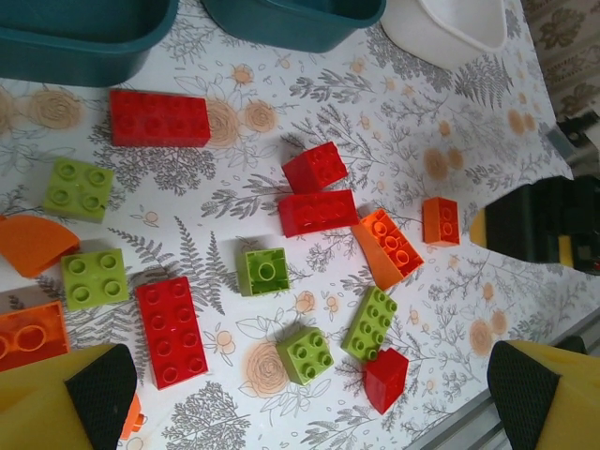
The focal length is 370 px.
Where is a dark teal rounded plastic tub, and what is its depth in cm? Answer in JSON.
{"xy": [307, 25], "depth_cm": 29.3}
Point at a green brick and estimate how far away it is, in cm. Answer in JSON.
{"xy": [366, 337], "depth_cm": 31.4}
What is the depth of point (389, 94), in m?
0.404
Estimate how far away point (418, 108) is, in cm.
42.5
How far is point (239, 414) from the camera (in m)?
0.258
